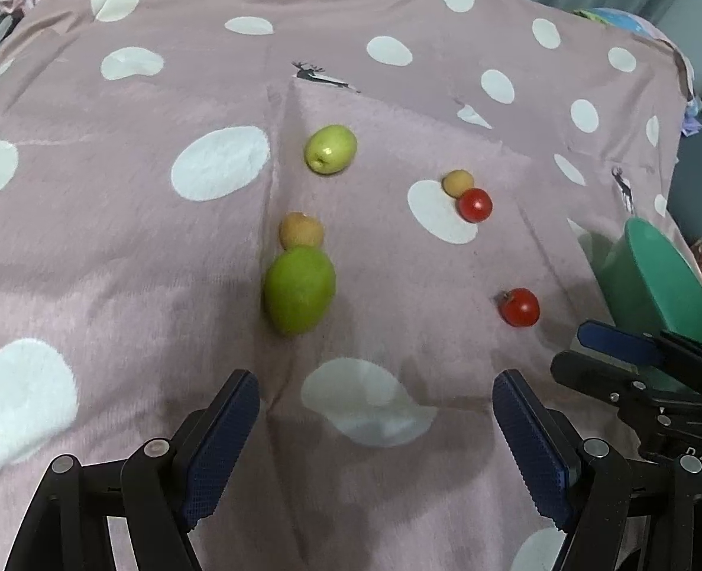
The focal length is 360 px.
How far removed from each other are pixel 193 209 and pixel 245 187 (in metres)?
0.033

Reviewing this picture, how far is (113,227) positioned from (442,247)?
0.231 m

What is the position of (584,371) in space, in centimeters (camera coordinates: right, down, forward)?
(11.4, 4.4, 14.9)

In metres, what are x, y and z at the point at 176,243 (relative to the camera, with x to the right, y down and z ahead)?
(-0.095, -0.022, 0.180)

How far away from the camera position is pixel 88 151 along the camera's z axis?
19.8cm

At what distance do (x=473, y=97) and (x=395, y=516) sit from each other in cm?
53.6

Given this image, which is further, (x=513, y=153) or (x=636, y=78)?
(x=636, y=78)

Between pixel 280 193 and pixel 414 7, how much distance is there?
470 millimetres

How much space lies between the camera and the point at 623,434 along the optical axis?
20.0 centimetres

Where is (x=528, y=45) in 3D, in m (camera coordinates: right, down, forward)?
(0.320, -0.444, 0.504)

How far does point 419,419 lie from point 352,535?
61 mm

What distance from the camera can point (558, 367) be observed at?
0.161 m

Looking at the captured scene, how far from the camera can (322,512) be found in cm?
12.8

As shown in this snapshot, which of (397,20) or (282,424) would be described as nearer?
(282,424)

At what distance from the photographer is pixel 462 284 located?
0.256 metres

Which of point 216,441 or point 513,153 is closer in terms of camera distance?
point 216,441

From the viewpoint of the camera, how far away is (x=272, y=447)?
13.0cm

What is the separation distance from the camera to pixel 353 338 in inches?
8.04

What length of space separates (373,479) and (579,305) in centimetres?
22.6

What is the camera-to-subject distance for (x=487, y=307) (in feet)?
0.824

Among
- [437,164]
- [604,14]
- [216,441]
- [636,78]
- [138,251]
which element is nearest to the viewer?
[216,441]

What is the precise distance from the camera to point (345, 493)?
0.438 feet

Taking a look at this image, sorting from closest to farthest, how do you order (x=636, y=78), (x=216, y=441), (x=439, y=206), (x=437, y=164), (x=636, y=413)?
1. (x=216, y=441)
2. (x=636, y=413)
3. (x=439, y=206)
4. (x=437, y=164)
5. (x=636, y=78)
